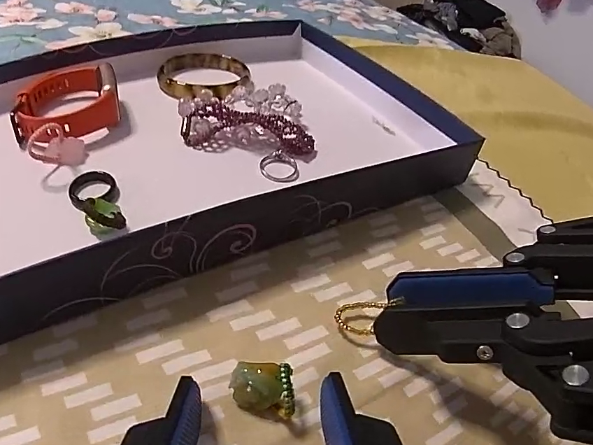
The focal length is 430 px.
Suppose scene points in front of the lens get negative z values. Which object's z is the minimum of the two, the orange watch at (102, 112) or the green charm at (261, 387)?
The orange watch.
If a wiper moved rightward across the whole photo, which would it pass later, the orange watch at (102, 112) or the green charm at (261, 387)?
The green charm.
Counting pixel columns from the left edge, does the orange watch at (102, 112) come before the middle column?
Yes.
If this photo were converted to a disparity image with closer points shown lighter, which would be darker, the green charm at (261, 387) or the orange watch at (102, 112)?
The orange watch.
